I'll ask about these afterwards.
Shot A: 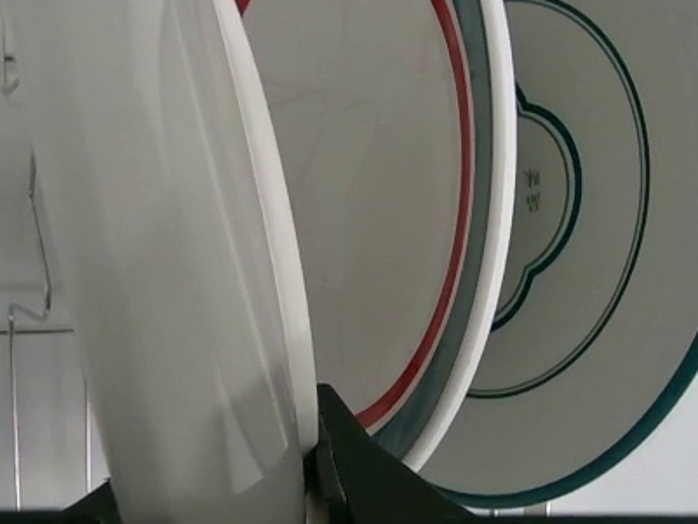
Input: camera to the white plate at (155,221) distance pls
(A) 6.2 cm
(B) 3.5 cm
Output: A
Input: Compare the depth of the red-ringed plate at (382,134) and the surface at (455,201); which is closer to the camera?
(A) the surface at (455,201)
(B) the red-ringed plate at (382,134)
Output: A
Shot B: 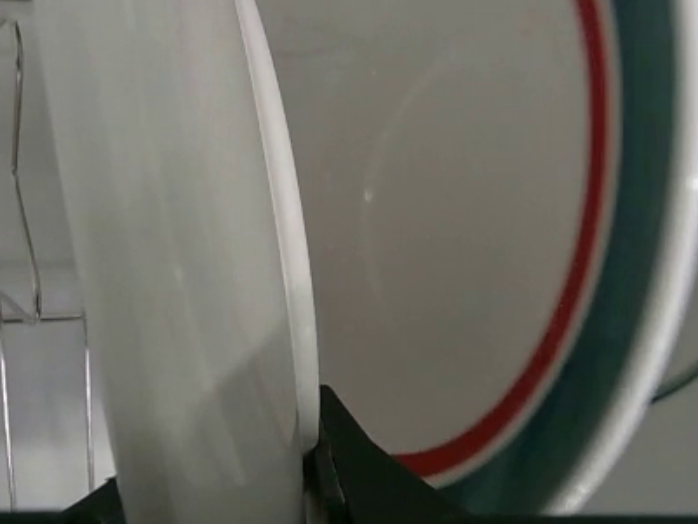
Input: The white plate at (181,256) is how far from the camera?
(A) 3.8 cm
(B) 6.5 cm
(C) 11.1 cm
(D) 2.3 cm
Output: B
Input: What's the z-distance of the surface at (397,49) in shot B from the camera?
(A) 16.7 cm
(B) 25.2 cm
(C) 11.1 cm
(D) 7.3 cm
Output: A
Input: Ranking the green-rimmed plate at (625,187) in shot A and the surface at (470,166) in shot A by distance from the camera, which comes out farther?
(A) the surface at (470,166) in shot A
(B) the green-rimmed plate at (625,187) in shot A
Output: B
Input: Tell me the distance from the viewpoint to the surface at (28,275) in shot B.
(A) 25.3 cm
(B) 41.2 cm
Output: A
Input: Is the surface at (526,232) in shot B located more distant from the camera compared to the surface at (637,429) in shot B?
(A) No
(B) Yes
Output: A
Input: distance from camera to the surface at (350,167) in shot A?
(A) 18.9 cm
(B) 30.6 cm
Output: A
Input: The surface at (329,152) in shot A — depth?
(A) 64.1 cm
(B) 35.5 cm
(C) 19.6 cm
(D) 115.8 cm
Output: C
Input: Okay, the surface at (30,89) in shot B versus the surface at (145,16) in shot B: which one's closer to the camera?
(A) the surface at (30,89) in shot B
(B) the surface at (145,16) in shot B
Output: B
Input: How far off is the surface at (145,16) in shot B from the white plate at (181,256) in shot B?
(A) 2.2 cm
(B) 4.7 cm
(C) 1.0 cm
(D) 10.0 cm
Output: A
